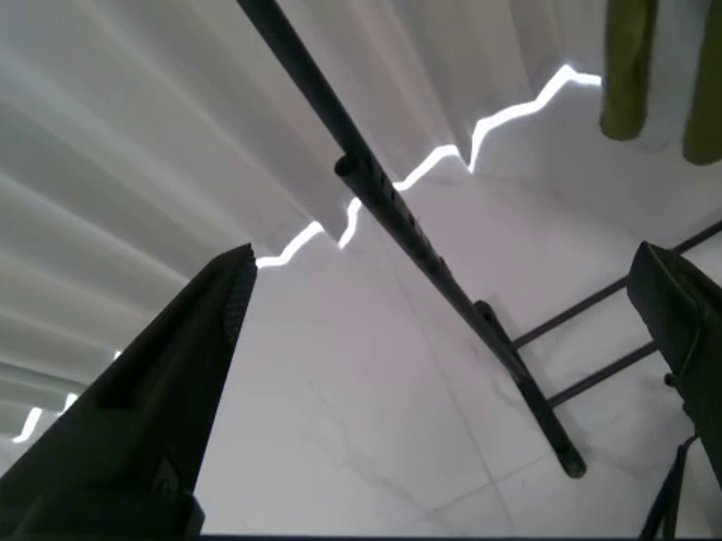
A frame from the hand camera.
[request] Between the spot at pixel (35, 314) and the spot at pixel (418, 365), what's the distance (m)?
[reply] around 0.917 m
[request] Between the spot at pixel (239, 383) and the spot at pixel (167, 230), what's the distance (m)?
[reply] around 0.426 m
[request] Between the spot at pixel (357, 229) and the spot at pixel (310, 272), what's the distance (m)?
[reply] around 0.174 m
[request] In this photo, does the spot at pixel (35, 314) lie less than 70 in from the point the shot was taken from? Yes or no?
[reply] yes
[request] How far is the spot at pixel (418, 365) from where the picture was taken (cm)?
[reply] around 110.1 cm
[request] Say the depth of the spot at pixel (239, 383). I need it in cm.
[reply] around 129.6 cm
